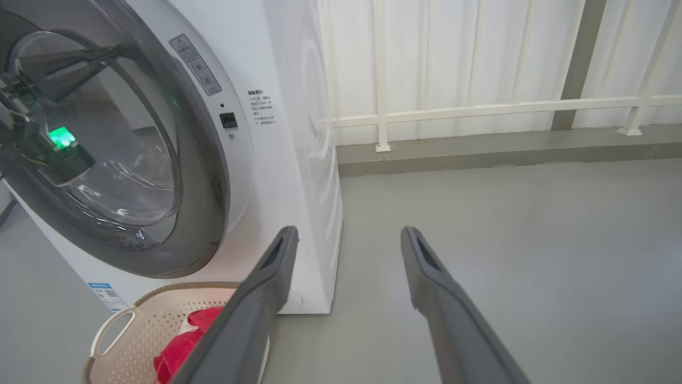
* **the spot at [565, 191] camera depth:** 37.9 inches
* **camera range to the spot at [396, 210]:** 39.2 inches
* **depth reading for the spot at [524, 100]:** 49.6 inches
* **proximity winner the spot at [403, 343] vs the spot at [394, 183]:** the spot at [403, 343]
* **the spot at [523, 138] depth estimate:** 50.5 inches
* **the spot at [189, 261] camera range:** 18.7 inches
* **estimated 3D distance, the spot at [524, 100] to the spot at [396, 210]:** 36.4 inches
